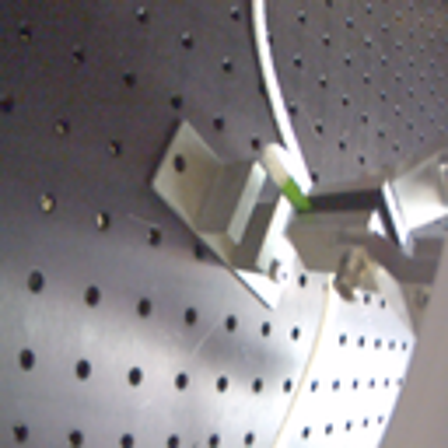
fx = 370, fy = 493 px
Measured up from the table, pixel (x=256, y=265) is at 3 cm.
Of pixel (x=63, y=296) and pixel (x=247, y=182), pixel (x=63, y=296) is lower.
